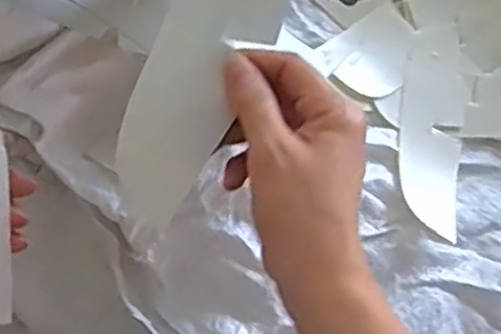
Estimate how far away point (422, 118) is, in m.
0.64
